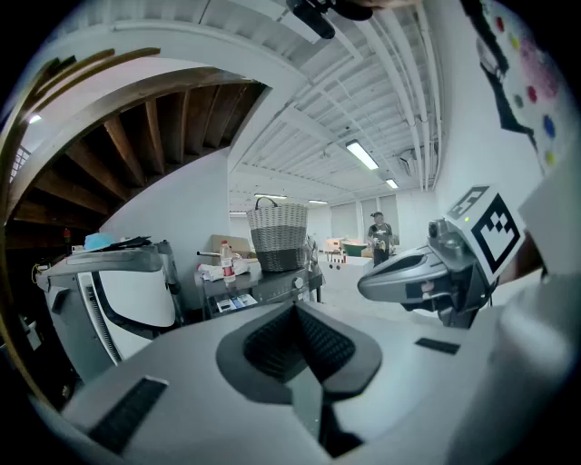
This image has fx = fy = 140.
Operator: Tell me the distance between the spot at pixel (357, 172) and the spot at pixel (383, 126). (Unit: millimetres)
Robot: 1763 mm.
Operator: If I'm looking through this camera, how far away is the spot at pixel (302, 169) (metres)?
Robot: 3.140 m.
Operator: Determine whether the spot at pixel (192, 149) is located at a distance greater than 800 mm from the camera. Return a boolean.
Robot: True
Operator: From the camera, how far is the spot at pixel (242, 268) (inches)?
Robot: 33.4 in.
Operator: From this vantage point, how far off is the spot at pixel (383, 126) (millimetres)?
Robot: 1502 mm.
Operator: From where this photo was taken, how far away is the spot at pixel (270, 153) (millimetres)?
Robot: 2361 mm.
